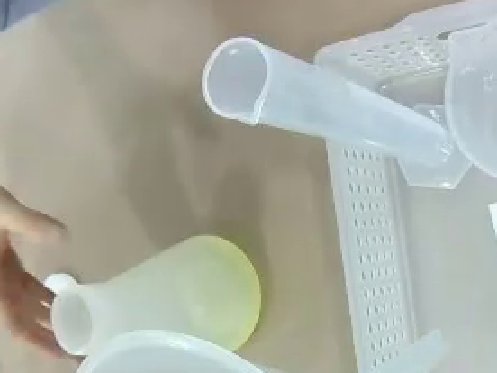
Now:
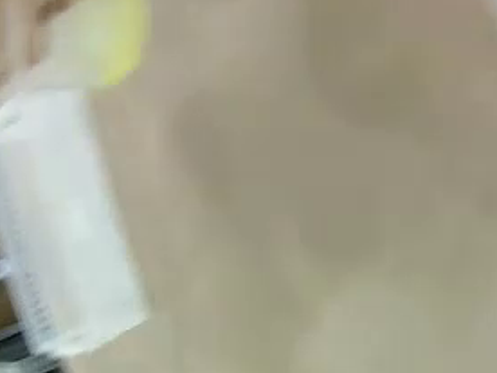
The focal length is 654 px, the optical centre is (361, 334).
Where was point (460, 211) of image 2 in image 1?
[274, 334]
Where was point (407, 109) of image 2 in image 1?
[246, 252]
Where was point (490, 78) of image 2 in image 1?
[311, 240]
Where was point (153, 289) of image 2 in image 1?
[5, 360]
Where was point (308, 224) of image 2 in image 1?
hidden
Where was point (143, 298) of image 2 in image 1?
out of view
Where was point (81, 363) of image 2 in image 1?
out of view
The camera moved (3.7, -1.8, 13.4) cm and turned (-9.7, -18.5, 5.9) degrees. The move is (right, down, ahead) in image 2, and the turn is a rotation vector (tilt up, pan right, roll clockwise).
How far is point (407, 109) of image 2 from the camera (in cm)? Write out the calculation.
Match in image 1: (246, 252)
Lens distortion: too large to triangulate
Estimated depth ≈ 39.3 cm
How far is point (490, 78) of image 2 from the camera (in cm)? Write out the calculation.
Match in image 1: (311, 240)
Lens distortion: too large to triangulate
Estimated depth ≈ 35.0 cm
